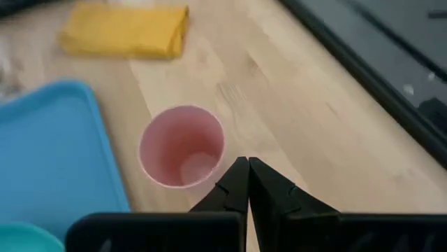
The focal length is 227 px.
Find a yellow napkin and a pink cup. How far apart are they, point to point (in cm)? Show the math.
Yellow napkin: at (126, 31), depth ~ 40.9 cm
Pink cup: at (182, 146), depth ~ 26.6 cm
Difference in the image plane ~ 23.6 cm
Depth difference = 40.9 - 26.6 = 14.3 cm
Total distance = sqrt(difference in the image plane**2 + depth difference**2) = sqrt(23.6**2 + 14.3**2) = 27.6 cm
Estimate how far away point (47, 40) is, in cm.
43.2
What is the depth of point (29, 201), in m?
0.29
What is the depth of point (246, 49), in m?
0.39
